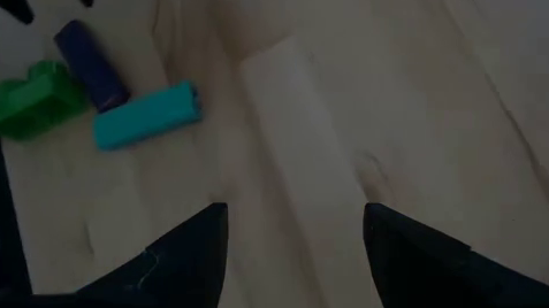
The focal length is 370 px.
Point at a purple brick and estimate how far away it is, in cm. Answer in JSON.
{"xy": [90, 63], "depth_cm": 26.9}
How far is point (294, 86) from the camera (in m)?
0.242
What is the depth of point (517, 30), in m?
0.214
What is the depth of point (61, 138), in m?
0.280
